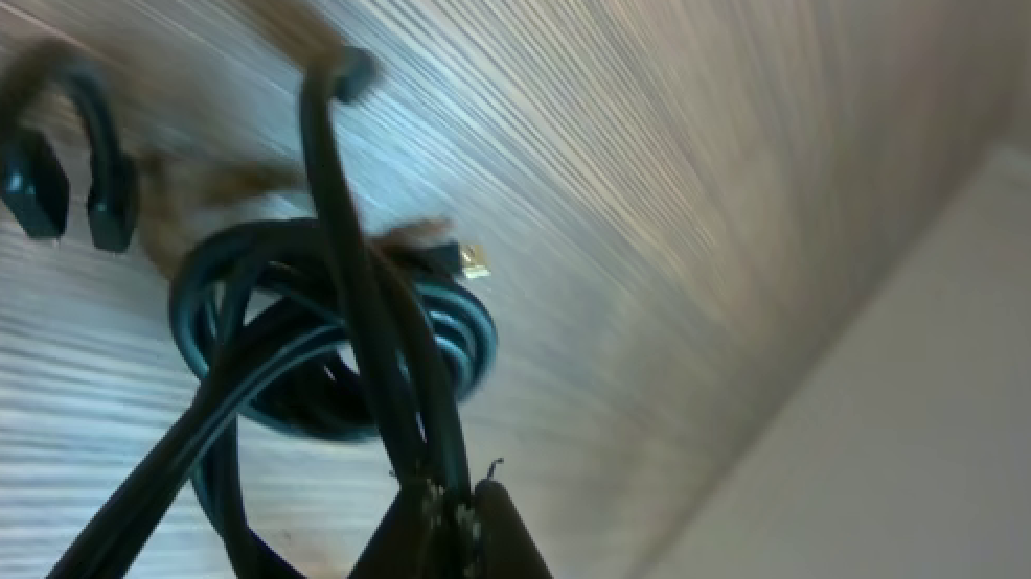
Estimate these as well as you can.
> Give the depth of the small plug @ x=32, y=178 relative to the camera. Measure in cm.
Depth: 15.2 cm.
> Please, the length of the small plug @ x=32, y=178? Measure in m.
Estimated 0.026 m.
